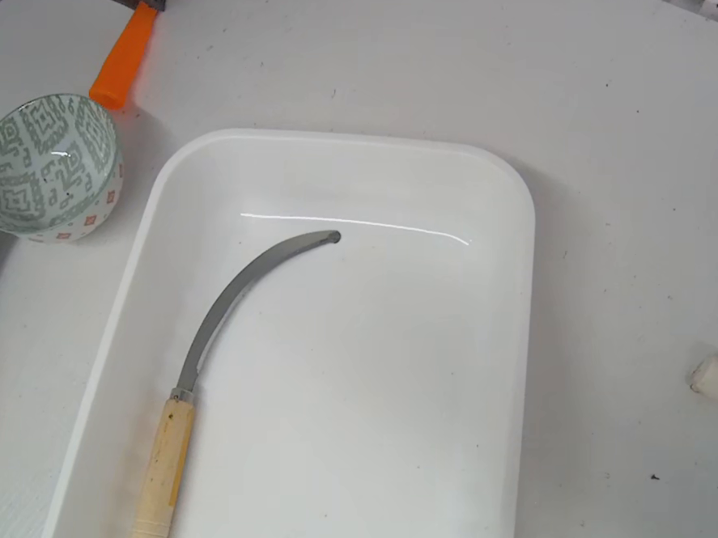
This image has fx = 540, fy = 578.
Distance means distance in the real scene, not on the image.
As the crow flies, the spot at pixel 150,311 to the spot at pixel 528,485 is 263 millimeters.
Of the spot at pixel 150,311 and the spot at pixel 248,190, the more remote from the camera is the spot at pixel 248,190.
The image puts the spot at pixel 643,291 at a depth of 396 millimeters.
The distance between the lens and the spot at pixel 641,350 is 376 millimeters.
